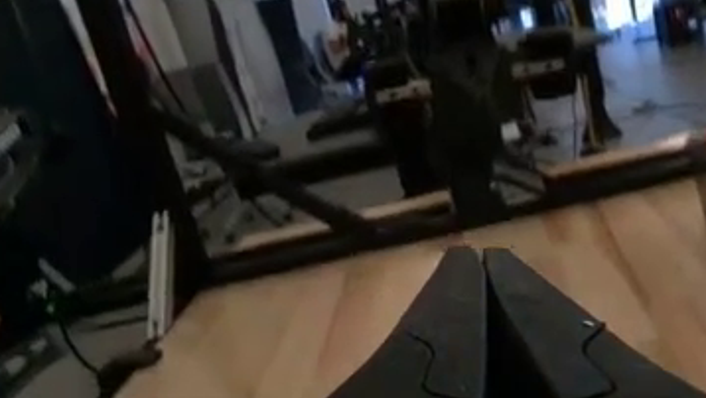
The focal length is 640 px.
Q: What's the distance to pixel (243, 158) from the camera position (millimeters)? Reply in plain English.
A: Seen from the camera, pixel (243, 158) lies at a depth of 787 millimeters.
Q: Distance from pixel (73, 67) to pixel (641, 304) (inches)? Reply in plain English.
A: The real-world distance between pixel (641, 304) and pixel (73, 67) is approximately 152.2 inches.
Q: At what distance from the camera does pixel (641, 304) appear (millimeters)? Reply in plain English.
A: Pixel (641, 304) sits 499 millimeters from the camera.
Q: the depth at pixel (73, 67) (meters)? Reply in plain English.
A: The camera is separated from pixel (73, 67) by 3.807 meters.
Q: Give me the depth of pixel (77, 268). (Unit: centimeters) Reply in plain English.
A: From where the picture was taken, pixel (77, 268) is about 352.7 centimeters away.
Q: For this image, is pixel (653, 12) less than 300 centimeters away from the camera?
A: No
